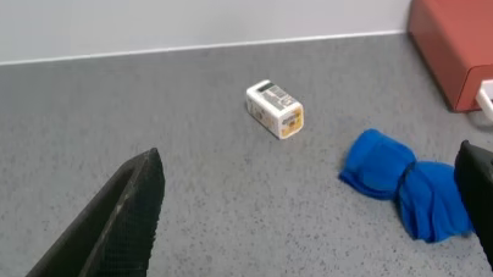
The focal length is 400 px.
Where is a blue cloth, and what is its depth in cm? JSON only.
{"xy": [385, 172], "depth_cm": 43.3}
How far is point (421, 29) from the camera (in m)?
0.622
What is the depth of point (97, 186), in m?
0.500
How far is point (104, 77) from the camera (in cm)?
65.5
